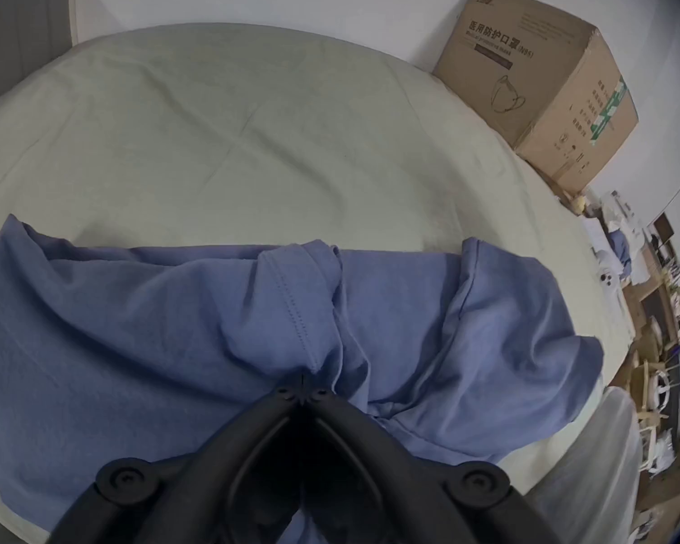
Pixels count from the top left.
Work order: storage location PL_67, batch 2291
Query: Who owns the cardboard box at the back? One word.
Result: Unknown
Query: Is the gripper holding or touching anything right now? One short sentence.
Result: The closed gripper tips are right at the blue fabric and look to be touching it, but I can't see a clear grip.
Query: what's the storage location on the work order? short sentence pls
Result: The storage location is PL_67.
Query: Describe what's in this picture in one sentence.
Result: A black two-jaw gripper reaches over a rumpled blue garment on a pale green covered surface, with a cardboard box with Chinese printing behind it and a cluttered room off to the right.
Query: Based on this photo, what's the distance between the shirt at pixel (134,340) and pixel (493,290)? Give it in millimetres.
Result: 210 mm
